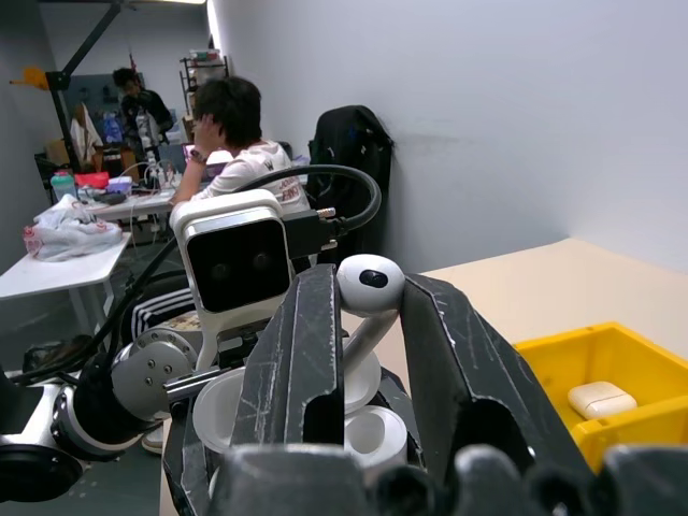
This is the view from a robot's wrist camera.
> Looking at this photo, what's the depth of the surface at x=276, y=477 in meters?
Approx. 0.045 m
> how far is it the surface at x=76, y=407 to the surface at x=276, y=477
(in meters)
Approx. 0.302 m
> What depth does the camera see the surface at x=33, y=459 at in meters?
Approx. 0.273 m
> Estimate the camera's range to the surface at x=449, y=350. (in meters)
Approx. 0.067 m
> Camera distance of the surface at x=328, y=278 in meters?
Approx. 0.086 m
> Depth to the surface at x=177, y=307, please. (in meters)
Approx. 0.273 m
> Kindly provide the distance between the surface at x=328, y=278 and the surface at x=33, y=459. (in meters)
Approx. 0.300 m
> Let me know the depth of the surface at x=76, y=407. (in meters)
Approx. 0.282 m
